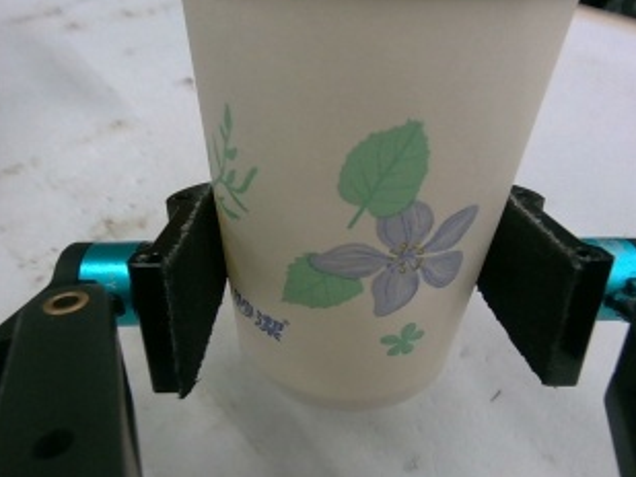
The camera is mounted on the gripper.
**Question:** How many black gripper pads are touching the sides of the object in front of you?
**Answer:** Two

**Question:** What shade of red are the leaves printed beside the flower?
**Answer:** They aren't red; they're green.

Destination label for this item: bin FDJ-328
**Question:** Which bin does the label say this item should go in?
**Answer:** The label says it should go in bin FDJ-328.

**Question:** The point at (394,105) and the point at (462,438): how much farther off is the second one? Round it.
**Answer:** 6 centimeters

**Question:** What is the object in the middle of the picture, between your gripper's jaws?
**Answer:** A paper cup

